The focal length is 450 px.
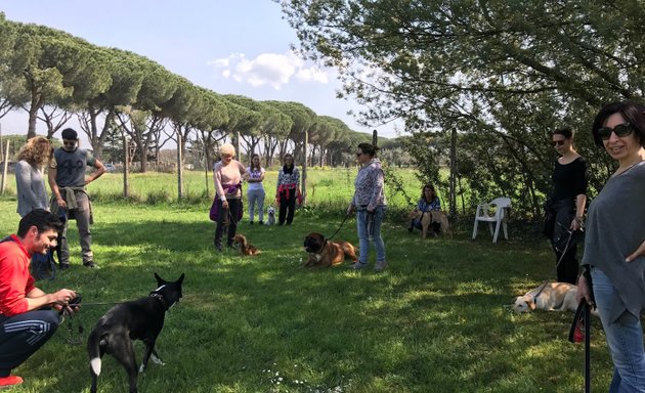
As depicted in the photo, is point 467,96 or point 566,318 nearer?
point 566,318

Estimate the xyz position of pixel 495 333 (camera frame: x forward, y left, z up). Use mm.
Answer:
(3795, -1467, -1163)

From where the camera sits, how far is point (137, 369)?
2762mm

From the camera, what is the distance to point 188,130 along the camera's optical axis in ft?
140

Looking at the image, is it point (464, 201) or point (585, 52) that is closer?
point (585, 52)

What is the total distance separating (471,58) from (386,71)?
2.50 m

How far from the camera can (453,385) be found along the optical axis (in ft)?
9.60

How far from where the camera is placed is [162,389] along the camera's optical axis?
288 cm

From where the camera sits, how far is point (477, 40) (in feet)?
15.9

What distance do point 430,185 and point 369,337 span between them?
5.70 meters

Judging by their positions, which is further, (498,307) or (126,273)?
(126,273)

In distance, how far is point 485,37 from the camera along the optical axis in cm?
488

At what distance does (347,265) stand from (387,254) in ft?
3.05

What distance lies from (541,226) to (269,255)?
5.15 m

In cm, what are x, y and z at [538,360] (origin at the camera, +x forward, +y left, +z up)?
(326, -158, -120)

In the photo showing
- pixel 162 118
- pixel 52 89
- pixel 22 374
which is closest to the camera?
pixel 22 374

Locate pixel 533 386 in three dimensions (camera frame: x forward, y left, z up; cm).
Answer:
(289, -137, -123)

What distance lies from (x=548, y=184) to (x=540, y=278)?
262 centimetres

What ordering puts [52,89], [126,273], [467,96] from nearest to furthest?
[126,273]
[467,96]
[52,89]

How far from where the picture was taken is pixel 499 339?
3.67m

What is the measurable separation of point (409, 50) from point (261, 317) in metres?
3.88

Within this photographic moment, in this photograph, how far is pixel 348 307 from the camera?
446cm

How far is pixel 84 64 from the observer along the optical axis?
79.0 feet
